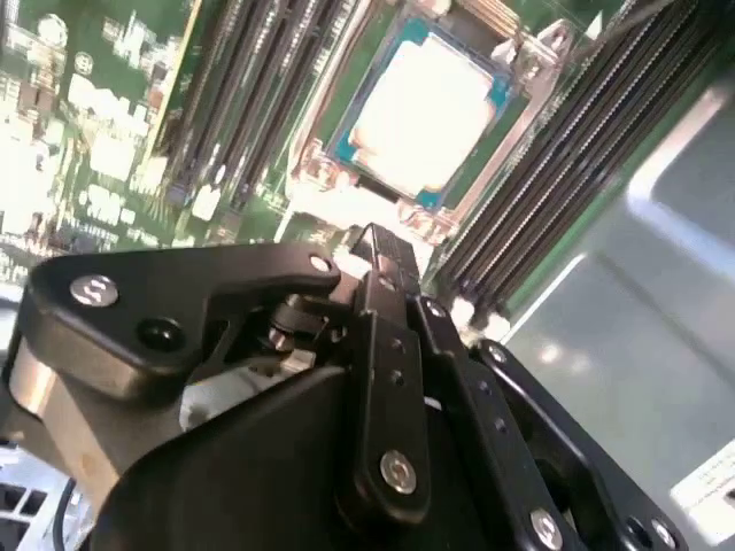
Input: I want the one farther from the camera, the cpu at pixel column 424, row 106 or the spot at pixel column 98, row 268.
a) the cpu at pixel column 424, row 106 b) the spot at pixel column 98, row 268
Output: a)
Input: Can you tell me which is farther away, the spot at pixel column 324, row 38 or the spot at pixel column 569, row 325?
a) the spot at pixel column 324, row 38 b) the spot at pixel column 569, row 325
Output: b)
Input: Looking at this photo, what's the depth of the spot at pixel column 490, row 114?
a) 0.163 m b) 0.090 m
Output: a)
